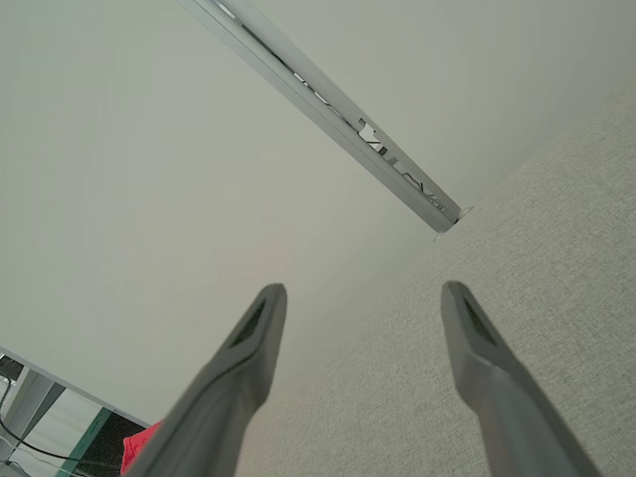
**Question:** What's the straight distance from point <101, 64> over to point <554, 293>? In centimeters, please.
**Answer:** 78.0cm

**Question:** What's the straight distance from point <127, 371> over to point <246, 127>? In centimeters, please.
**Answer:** 74.8cm

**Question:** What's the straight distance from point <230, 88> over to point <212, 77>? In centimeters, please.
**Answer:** 3.4cm

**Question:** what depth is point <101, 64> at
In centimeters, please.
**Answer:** 70.6cm

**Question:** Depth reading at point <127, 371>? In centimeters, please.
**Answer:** 105.3cm

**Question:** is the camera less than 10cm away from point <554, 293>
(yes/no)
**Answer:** no

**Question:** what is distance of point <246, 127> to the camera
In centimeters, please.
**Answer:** 72.4cm

